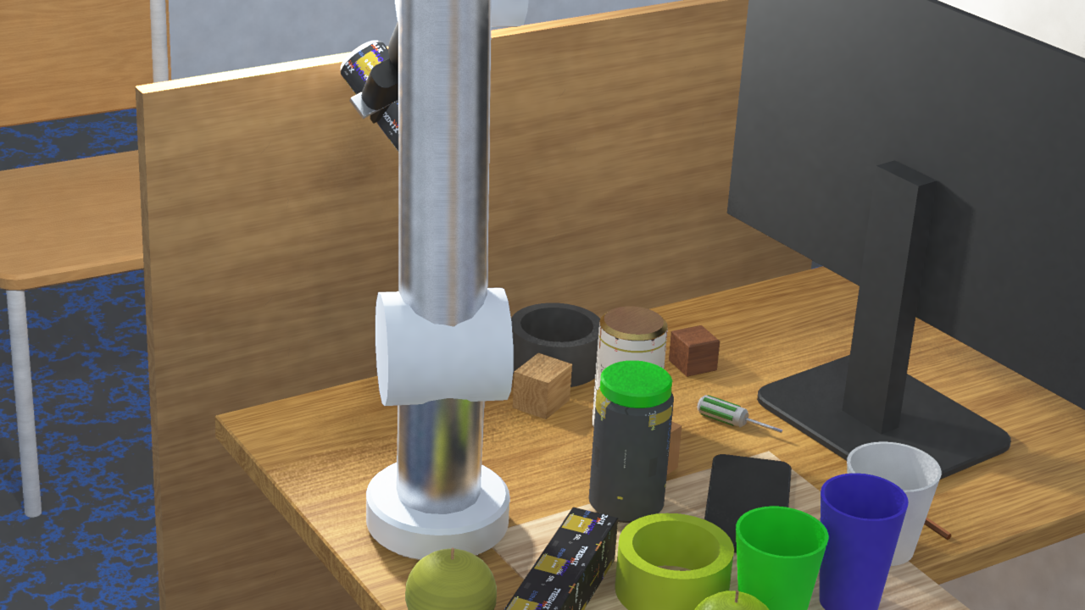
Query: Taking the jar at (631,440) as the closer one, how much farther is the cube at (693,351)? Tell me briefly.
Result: 0.29 m.
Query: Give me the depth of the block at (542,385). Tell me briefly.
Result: 1.98 m or so.
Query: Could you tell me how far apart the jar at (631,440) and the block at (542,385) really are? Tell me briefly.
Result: Just about 0.21 m.
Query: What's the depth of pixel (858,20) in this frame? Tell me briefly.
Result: Roughly 1.90 m.
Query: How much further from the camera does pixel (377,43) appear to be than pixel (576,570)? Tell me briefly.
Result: by 0.29 m
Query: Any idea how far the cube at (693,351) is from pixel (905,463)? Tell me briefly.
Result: Best guess: 0.33 m.
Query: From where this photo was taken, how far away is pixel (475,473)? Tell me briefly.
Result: Looks like 1.77 m.
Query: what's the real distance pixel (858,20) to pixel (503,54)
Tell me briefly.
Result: Looks like 0.41 m.
